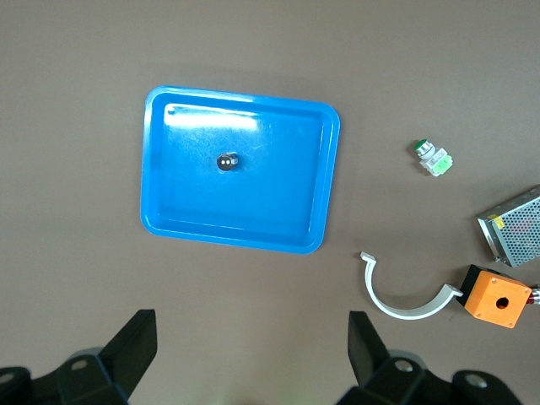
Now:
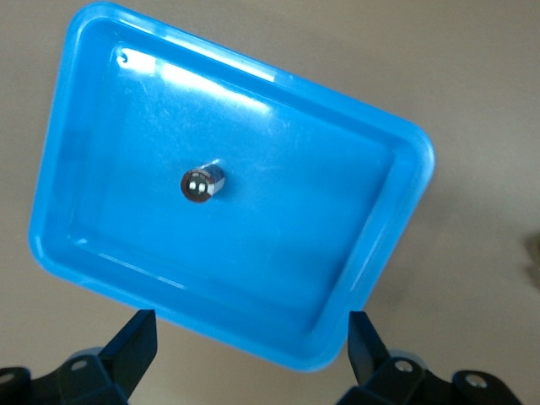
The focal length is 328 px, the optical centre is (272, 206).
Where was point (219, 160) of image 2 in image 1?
[232, 150]
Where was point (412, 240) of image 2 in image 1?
[346, 165]
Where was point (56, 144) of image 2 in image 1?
[148, 162]
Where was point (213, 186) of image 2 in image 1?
[234, 160]
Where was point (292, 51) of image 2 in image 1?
[255, 85]
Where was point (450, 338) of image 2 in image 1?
[386, 216]
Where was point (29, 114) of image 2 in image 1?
[127, 152]
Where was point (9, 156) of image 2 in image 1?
[120, 178]
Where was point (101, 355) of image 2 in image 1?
on the gripper
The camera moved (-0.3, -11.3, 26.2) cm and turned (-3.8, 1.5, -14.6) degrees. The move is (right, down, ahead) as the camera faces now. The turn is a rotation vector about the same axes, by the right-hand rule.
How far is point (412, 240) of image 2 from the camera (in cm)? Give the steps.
Match in image 1: (346, 165)
Lens distortion: small
Without the rotation = (346, 165) rotated by (3.8, -1.5, 14.6) degrees = (348, 162)
Disparity in y = 162 − 240 = -78 px
Pixels from centre = 162 − 206 = -44 px
Depth = (focal length × move down − pixels from centre × move ahead) ÷ disparity = (328 × (-11.3) − (-44) × 26.2) ÷ (-78) = (-3706.4 − (-1152.8)) ÷ (-78) = -2553.6 ÷ (-78) = 32.7 cm
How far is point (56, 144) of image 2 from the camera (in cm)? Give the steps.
Match in image 1: (148, 162)
Lens distortion: small
Without the rotation = (148, 162) rotated by (3.8, -1.5, 14.6) degrees = (155, 107)
Disparity in x = 155 − 56 = 99 px
Pixels from centre = 155 − 272 = -117 px
Depth = (focal length × move right − pixels from centre × move ahead) ÷ disparity = (328 × (-0.3) − (-117) × 26.2) ÷ 99 = (-98.4 − (-3065.4)) ÷ 99 = 2967 ÷ 99 = 30.0 cm
